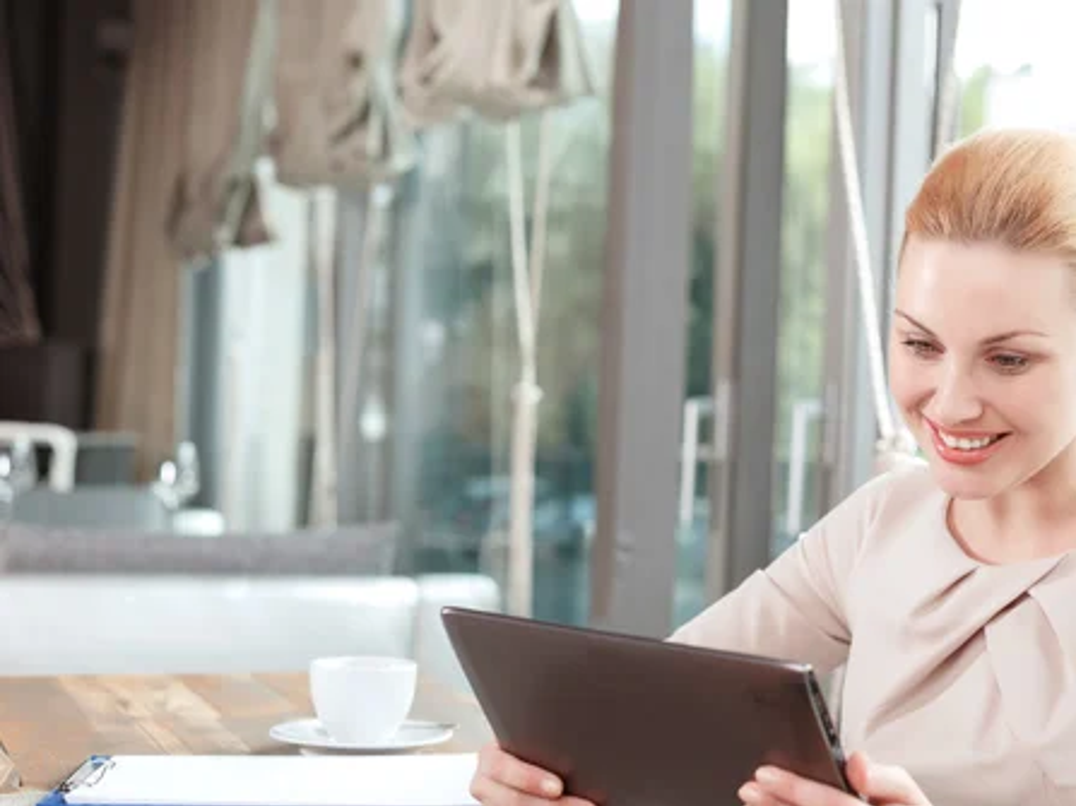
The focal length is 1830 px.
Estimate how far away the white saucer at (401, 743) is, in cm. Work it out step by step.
Endpoints: (269, 736), (452, 736)
Actual size ≈ 15.3 cm
Size in the image = 452 - 269 = 183 px
Distance from the camera = focal length × actual size / size in the image = 1830 × 15.3 / 183 = 153.0 cm
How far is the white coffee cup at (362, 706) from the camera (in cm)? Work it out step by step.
Endpoints: (309, 683), (416, 683)
Actual size ≈ 8.8 cm
Size in the image = 416 - 309 = 107 px
Distance from the camera = focal length × actual size / size in the image = 1830 × 8.8 / 107 = 150.5 cm
